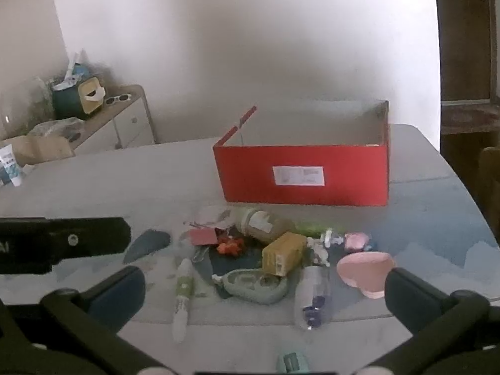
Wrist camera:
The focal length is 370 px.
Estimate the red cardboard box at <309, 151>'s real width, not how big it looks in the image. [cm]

Approximately 26.5 cm

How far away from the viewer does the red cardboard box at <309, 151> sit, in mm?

Approximately 527 mm

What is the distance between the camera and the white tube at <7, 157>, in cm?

Approximately 85.5 cm

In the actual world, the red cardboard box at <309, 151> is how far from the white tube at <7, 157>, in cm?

Approximately 85.9 cm

